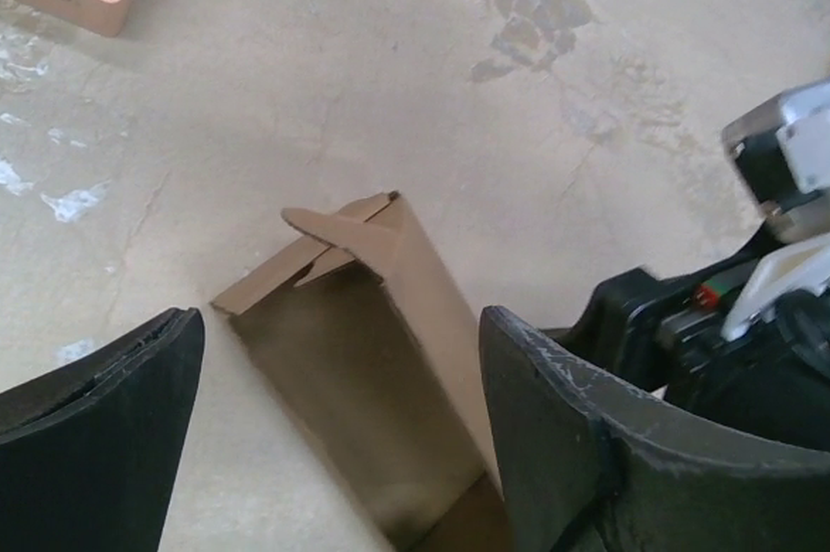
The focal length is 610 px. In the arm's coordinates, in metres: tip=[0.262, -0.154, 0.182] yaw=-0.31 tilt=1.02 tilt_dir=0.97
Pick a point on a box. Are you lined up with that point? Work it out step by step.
Box: at (354, 329)
Where the gripper would land, going straight down: (208, 308)
Offset right in the image: about 0.077 m
Offset up in the image: about -0.011 m
Image right, in the arm's axes = (cos(yaw), sin(yaw)) = (cos(-0.31), sin(-0.31)) = (0.952, -0.305)
Image up, in the arm's axes = (-sin(yaw), cos(yaw)) = (0.305, 0.952)
Move = offset right * image right + offset up * image up = 0.077 * (0.952, -0.305) + (-0.011) * (0.305, 0.952) = (0.070, -0.034) m
Goal = tip + move = (0.262, -0.154) + (0.070, -0.034) = (0.332, -0.188) m
Distance to move = sqrt(0.070^2 + (-0.034)^2) = 0.078 m
Lined up (within 0.02 m)? 0.078 >= 0.02, so no
